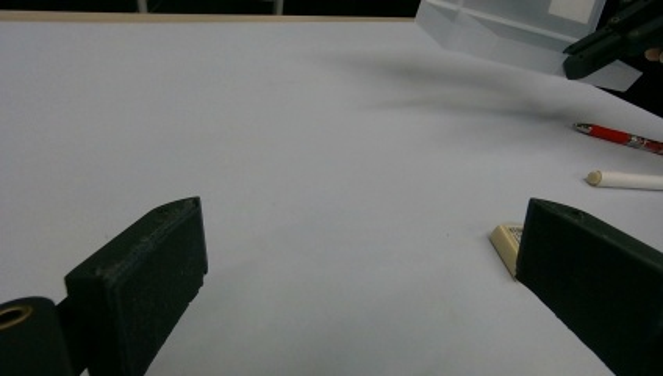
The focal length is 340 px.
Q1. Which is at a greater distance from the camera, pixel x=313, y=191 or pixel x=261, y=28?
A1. pixel x=261, y=28

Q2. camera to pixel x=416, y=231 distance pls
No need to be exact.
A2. It's 0.20m away.

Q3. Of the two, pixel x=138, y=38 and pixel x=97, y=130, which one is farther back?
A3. Pixel x=138, y=38 is deeper.

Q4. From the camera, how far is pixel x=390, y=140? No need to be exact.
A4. That's 0.27m.

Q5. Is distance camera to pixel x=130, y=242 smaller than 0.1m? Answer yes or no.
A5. Yes

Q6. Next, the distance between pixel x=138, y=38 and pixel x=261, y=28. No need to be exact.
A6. It comes to 0.14m.

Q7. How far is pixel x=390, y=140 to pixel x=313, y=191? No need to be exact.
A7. My estimate is 0.09m.

